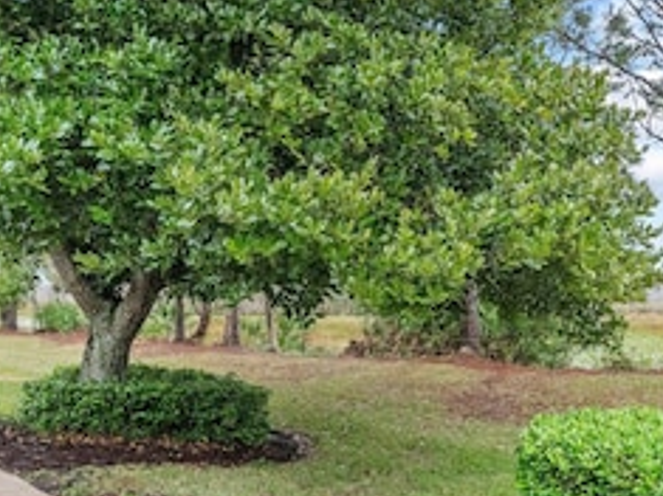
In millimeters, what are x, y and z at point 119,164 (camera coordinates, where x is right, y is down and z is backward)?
(-1333, -513, -4992)

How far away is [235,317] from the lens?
2096cm

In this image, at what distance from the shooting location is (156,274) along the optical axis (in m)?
7.32

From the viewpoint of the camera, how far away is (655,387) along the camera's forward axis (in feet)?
37.5

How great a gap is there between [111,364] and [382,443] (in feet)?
9.51

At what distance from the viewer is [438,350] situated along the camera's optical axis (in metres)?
15.8

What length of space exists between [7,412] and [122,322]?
3.03 metres

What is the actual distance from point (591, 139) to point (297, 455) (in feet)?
12.9

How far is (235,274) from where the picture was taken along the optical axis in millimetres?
6159

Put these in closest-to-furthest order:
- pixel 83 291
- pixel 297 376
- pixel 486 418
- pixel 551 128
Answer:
pixel 551 128, pixel 83 291, pixel 486 418, pixel 297 376

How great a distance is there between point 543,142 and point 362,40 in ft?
5.03

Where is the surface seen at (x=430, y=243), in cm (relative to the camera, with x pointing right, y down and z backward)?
(61, -2, -485)

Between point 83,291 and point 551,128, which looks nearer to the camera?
point 551,128

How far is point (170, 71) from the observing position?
5423 mm

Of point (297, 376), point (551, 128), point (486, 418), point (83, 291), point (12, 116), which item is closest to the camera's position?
point (12, 116)

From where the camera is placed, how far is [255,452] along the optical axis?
24.5 feet

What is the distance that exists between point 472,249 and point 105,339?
4546 mm

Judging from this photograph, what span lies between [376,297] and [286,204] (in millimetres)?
850

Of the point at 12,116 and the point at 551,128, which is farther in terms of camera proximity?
the point at 551,128

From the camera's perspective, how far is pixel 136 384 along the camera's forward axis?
301 inches

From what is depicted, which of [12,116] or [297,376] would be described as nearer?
[12,116]

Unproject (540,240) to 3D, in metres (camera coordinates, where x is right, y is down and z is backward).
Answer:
(1.31, -0.03, -4.97)

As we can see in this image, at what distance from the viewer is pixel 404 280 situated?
192 inches
